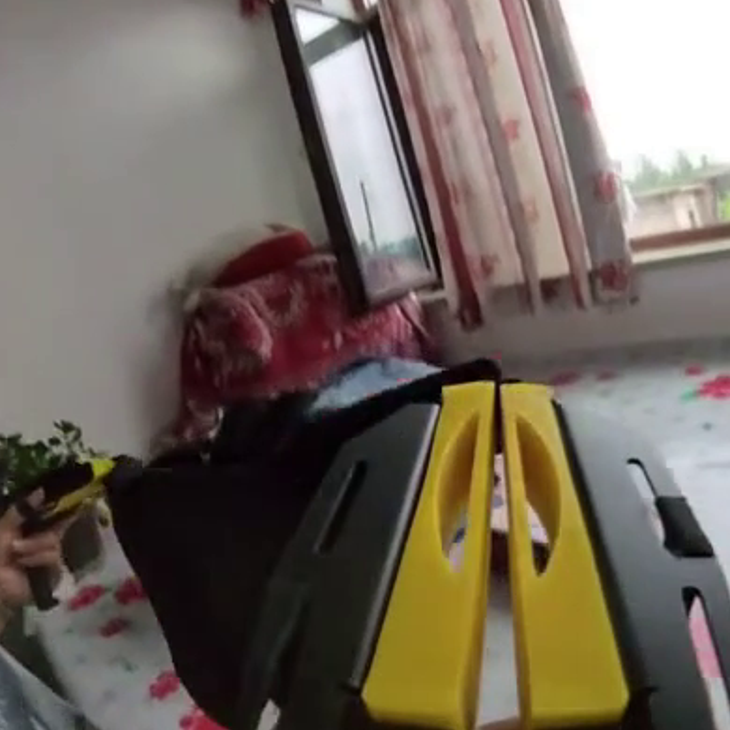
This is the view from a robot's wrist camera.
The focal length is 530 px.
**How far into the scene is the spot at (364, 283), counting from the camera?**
2.3 meters

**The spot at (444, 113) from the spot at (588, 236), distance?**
0.8 meters

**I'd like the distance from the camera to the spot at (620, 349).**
1.9 meters

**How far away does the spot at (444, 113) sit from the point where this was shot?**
2.1 meters

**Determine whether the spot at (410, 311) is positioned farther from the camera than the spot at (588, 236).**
yes

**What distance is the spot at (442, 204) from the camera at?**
2.3 meters

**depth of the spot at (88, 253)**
2.1 meters

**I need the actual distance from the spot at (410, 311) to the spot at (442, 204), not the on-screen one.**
0.5 meters

